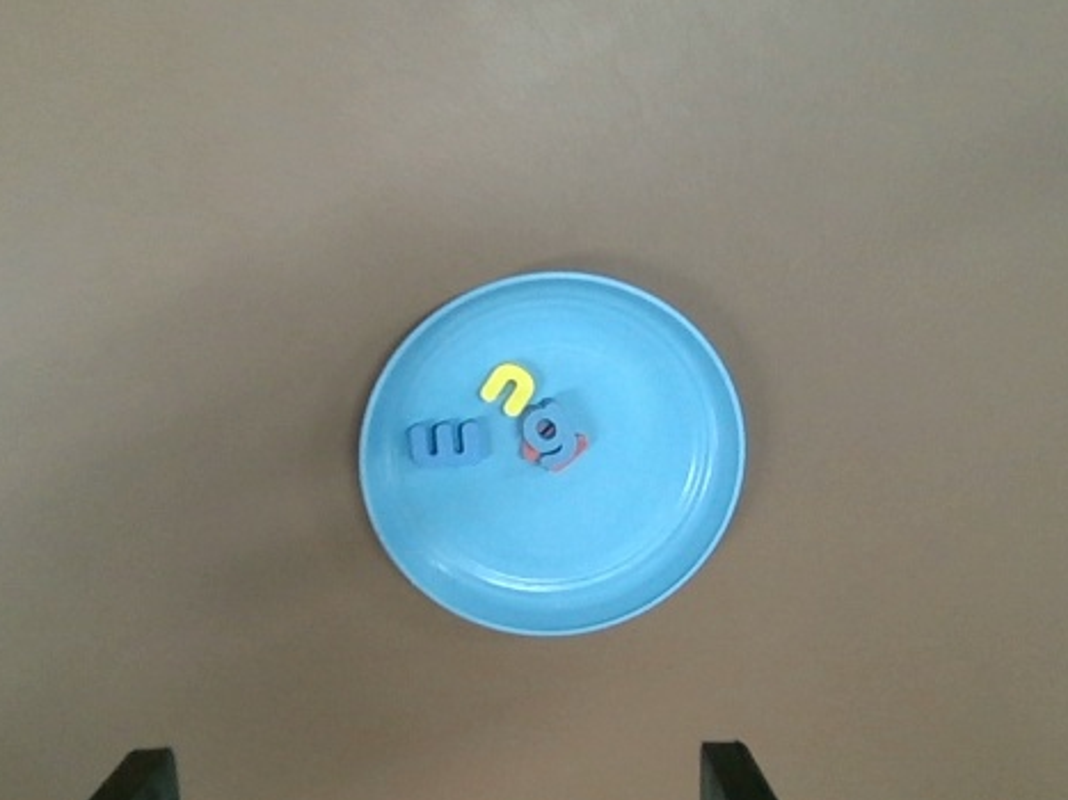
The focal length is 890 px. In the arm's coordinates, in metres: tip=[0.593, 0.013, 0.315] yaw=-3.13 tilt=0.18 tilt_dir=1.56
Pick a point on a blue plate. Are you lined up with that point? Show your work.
Blue plate: pixel (534, 540)
Spot straight below the gripper: (476, 377)
Error right in the image ≈ 0.029 m
Error up in the image ≈ -0.093 m
Image right, in the arm's axes = (cos(yaw), sin(yaw)) = (cos(-3.13), sin(-3.13)) = (-1.000, -0.012)
Image up, in the arm's axes = (-sin(yaw), cos(yaw)) = (0.012, -1.000)
Move = error right × image right + error up × image up = 0.029 × (-1.000, -0.012) + (-0.093) × (0.012, -1.000) = (-0.030, 0.093) m
Goal = tip + move = (0.593, 0.013) + (-0.030, 0.093) = (0.563, 0.106) m
Length of the move = √((-0.030)² + 0.093²) = 0.098 m
Lined up (within 0.02 m)? 0.098 ≥ 0.02, so no
